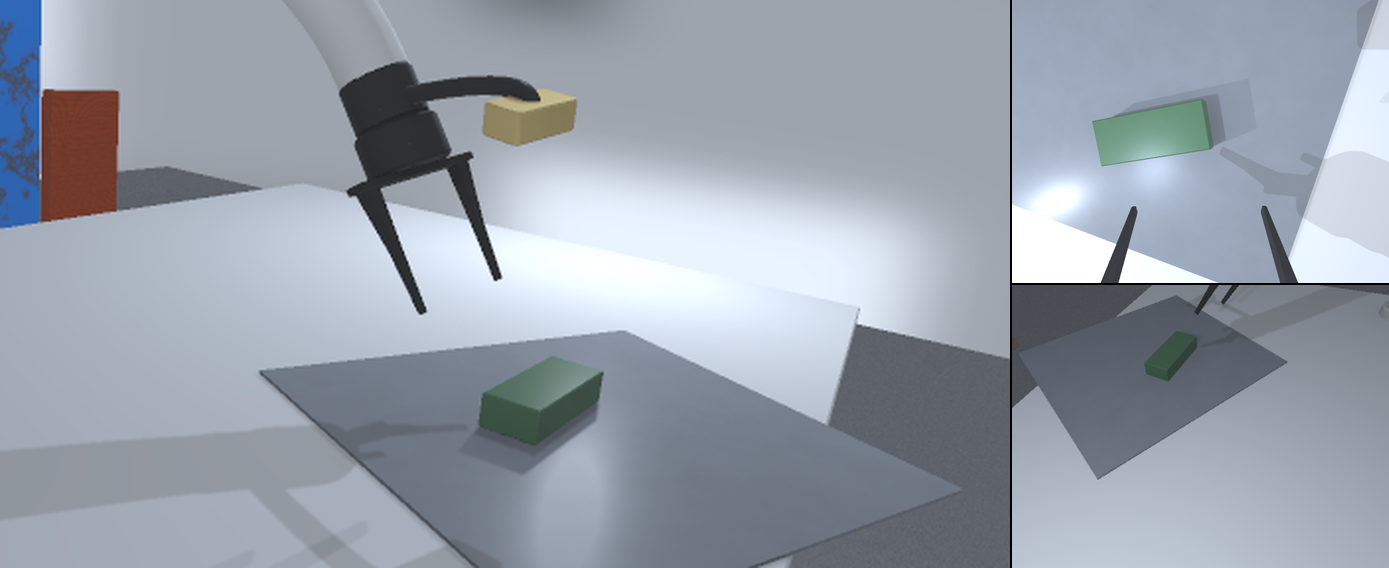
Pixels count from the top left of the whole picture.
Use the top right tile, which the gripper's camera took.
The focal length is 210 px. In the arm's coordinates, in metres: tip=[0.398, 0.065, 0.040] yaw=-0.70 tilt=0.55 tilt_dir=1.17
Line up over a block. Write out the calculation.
Block: pixel (1154, 133)
Going straight down, the gripper lands at: (1214, 173)
Gap right in the image ≈ -0.061 m
Gap up in the image ≈ 0.048 m
Image right, in the arm's axes = (cos(yaw), sin(yaw)) = (cos(-0.70), sin(-0.70)) = (0.765, -0.644)
Image up, in the arm's axes = (-sin(yaw), cos(yaw)) = (0.644, 0.765)
Move = gap right × image right + gap up × image up = -0.061 × (0.765, -0.644) + 0.048 × (0.644, 0.765) = (-0.016, 0.076) m
New position = tip + move = (0.398, 0.065) + (-0.016, 0.076) = (0.382, 0.141) m
Distance to move = √((-0.016)² + 0.076²) = 0.078 m
Lined up before moving (within 0.02 m)? 0.078 ≥ 0.02, so no
